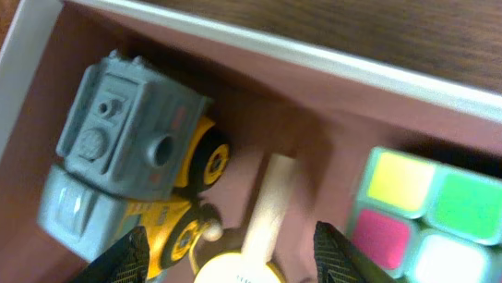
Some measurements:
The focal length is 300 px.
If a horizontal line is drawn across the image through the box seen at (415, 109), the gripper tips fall below it.
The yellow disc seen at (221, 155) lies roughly 7 cm from the fingertips.
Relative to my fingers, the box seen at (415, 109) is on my right.
